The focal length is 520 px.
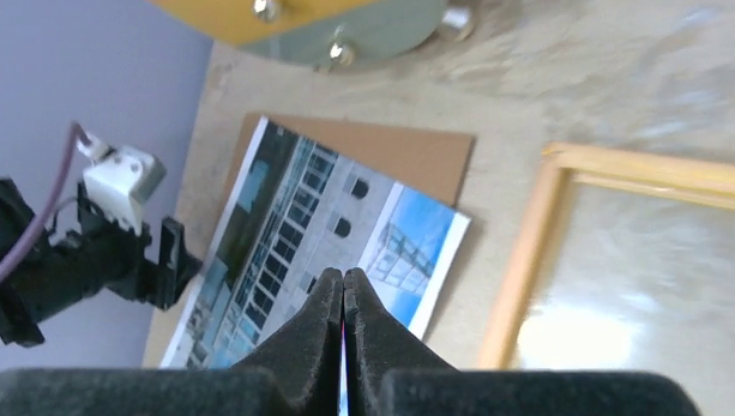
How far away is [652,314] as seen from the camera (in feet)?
0.958

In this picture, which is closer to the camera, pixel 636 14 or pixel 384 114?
pixel 636 14

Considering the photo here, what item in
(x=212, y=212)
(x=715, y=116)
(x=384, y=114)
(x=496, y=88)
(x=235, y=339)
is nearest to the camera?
(x=715, y=116)

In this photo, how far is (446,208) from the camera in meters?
0.395

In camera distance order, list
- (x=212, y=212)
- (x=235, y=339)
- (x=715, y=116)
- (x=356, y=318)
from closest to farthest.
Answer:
(x=356, y=318), (x=715, y=116), (x=235, y=339), (x=212, y=212)

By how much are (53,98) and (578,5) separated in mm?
552

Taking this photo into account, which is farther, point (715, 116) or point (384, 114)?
point (384, 114)

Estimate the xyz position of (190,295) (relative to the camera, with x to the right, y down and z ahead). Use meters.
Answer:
(-0.208, 0.102, 0.597)

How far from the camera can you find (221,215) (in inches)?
23.29

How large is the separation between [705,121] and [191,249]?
0.525 meters

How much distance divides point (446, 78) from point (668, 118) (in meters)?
0.167

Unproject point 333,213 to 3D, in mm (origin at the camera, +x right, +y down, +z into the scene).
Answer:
(-31, 6, 472)

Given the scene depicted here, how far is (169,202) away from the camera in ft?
2.269

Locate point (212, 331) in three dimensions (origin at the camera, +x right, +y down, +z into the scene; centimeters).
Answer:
(-16.7, 13.3, 55.1)

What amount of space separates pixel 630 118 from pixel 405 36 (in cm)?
16.9

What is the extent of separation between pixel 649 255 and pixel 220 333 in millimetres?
414

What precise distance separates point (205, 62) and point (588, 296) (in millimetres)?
601

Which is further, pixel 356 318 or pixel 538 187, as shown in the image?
pixel 538 187

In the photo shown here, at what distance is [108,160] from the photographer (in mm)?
458

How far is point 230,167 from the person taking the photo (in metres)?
0.600

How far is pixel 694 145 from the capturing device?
0.979 ft

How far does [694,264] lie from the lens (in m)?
0.285

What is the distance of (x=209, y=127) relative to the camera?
0.650 m
